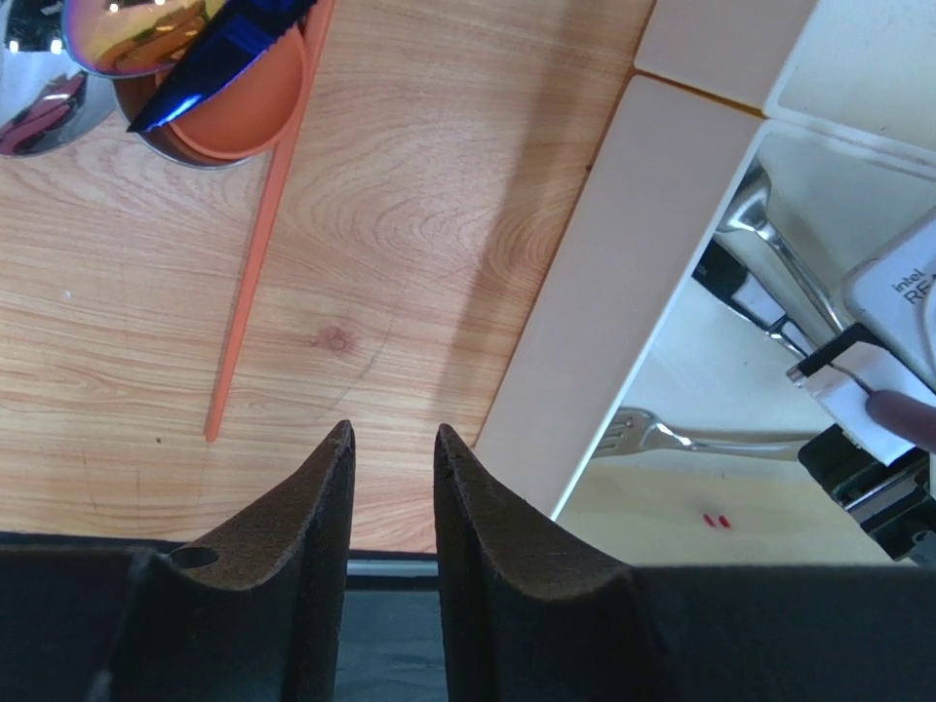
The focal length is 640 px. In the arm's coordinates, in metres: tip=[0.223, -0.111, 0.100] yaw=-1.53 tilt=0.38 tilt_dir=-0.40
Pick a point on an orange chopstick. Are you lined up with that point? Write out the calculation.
Orange chopstick: pixel (254, 263)
Spot straight below the gripper: (352, 275)
Offset right in the picture ≈ -0.034 m
Offset up in the picture ≈ 0.007 m
Picture right, in the arm's axes = (cos(yaw), sin(yaw)) = (cos(-1.53), sin(-1.53)) = (0.041, -0.999)
Picture up, in the arm's axes = (-sin(yaw), cos(yaw)) = (0.999, 0.041)
Move = offset right × picture right + offset up × picture up = -0.034 × (0.041, -0.999) + 0.007 × (0.999, 0.041) = (0.006, 0.034) m
Target = tip + move = (0.223, -0.111) + (0.006, 0.034) = (0.229, -0.077) m
Distance to move = √(0.006² + 0.034²) = 0.035 m
Lined up (within 0.02 m)? 0.035 ≥ 0.02, so no
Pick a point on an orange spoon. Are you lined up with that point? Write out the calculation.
Orange spoon: pixel (234, 110)
Spot straight below the gripper: (352, 275)
Offset right in the picture ≈ -0.034 m
Offset up in the picture ≈ 0.060 m
Picture right, in the arm's axes = (cos(yaw), sin(yaw)) = (cos(-1.53), sin(-1.53)) = (0.041, -0.999)
Picture up, in the arm's axes = (-sin(yaw), cos(yaw)) = (0.999, 0.041)
Move = offset right × picture right + offset up × picture up = -0.034 × (0.041, -0.999) + 0.060 × (0.999, 0.041) = (0.059, 0.036) m
Target = tip + move = (0.223, -0.111) + (0.059, 0.036) = (0.282, -0.075) m
Distance to move = √(0.059² + 0.036²) = 0.069 m
Lined up (within 0.02 m)? 0.069 ≥ 0.02, so no
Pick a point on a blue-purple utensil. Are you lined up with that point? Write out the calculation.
Blue-purple utensil: pixel (234, 51)
Spot straight below the gripper: (352, 275)
Offset right in the picture ≈ -0.032 m
Offset up in the picture ≈ 0.076 m
Picture right, in the arm's axes = (cos(yaw), sin(yaw)) = (cos(-1.53), sin(-1.53)) = (0.041, -0.999)
Picture up, in the arm's axes = (-sin(yaw), cos(yaw)) = (0.999, 0.041)
Move = offset right × picture right + offset up × picture up = -0.032 × (0.041, -0.999) + 0.076 × (0.999, 0.041) = (0.075, 0.035) m
Target = tip + move = (0.223, -0.111) + (0.075, 0.035) = (0.298, -0.076) m
Distance to move = √(0.075² + 0.035²) = 0.083 m
Lined up (within 0.02 m)? 0.083 ≥ 0.02, so no
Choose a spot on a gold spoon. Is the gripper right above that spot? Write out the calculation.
Gold spoon: pixel (144, 30)
Spot straight below the gripper: (352, 275)
Offset right in the picture ≈ -0.054 m
Offset up in the picture ≈ 0.081 m
Picture right, in the arm's axes = (cos(yaw), sin(yaw)) = (cos(-1.53), sin(-1.53)) = (0.041, -0.999)
Picture up, in the arm's axes = (-sin(yaw), cos(yaw)) = (0.999, 0.041)
Move = offset right × picture right + offset up × picture up = -0.054 × (0.041, -0.999) + 0.081 × (0.999, 0.041) = (0.079, 0.057) m
Target = tip + move = (0.223, -0.111) + (0.079, 0.057) = (0.302, -0.054) m
Distance to move = √(0.079² + 0.057²) = 0.097 m
Lined up (within 0.02 m)? 0.097 ≥ 0.02, so no
